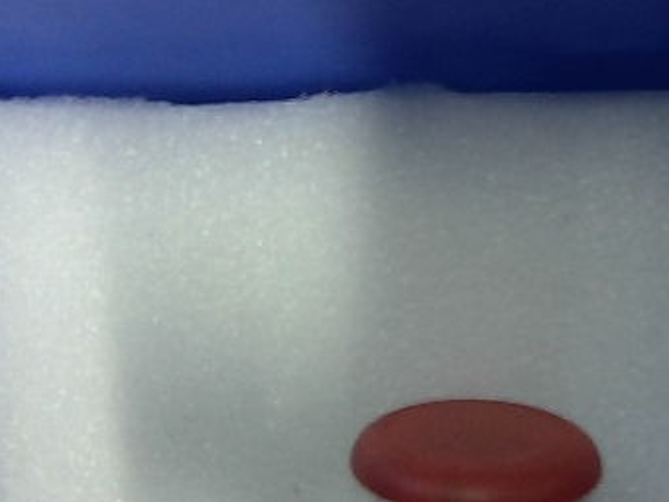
> what depth is the surface at <447, 331> at
A rough figure will do. Answer in a sentence.
The camera is 16 cm from the surface at <447, 331>.
> What's the z-distance of the surface at <162, 63> from the camera? A rough figure will do. Answer in a sentence.
It's about 15 cm away.
> How far does the surface at <546, 355> lie from the point of view of this shot? A rough figure will do. Tell me briefly.
About 16 cm from the camera.
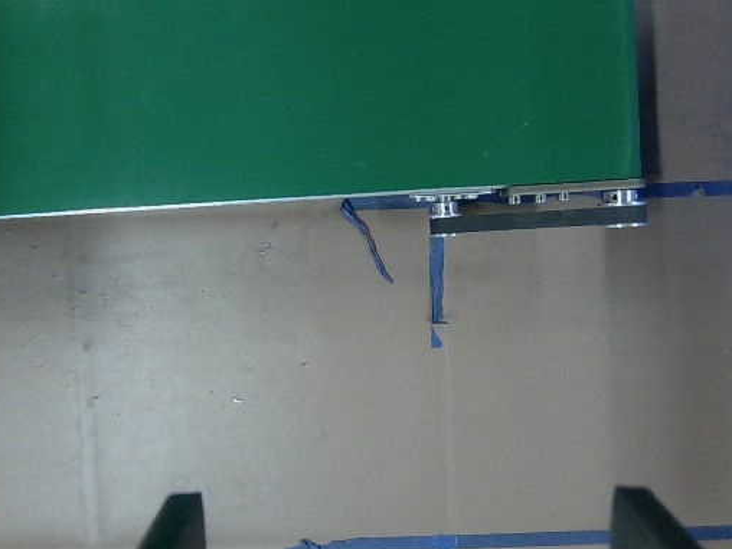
> what depth is the surface at <195, 503> at
A rough figure will do. Answer in a sentence.
The camera is 14 cm from the surface at <195, 503>.
> What's the z-distance of the surface at <424, 500> from the camera? A rough figure will do. Answer in a sentence.
It's about 47 cm away.
> How far does the surface at <637, 248> lie from the point of view of this shot? A rough figure will do. Tell me briefly.
About 46 cm from the camera.
